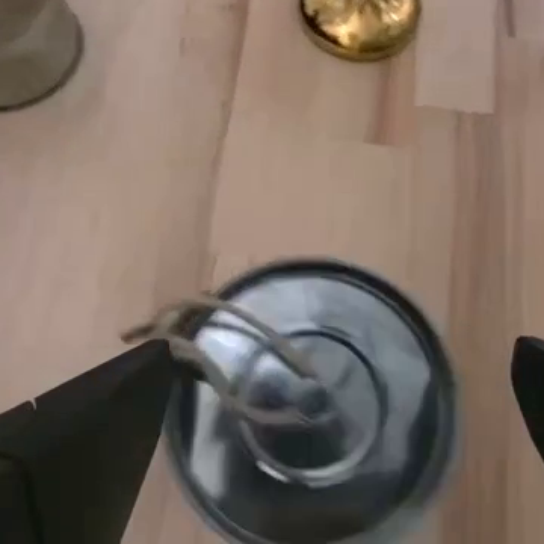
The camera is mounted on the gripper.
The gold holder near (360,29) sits 21 cm from the gripper's fingertips.
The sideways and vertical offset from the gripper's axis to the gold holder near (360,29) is 2 cm right and 9 cm up.
